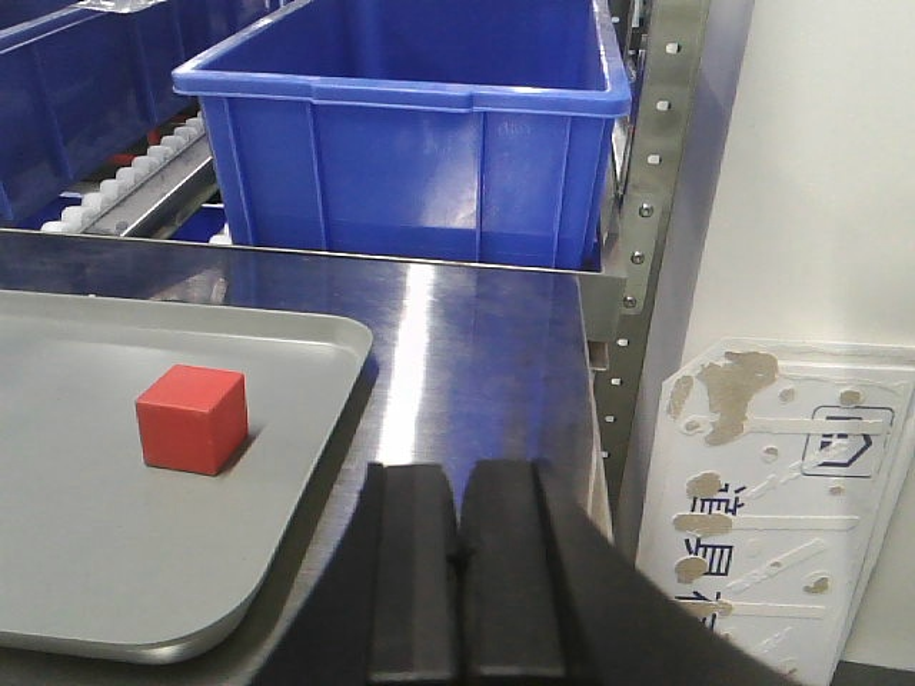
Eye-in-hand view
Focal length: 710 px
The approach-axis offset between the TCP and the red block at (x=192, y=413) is 18 centimeters.
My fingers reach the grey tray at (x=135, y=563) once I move 13 centimeters left, 13 centimeters down and 14 centimeters forward.
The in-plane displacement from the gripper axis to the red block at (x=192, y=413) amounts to 12 centimeters left and 8 centimeters down.
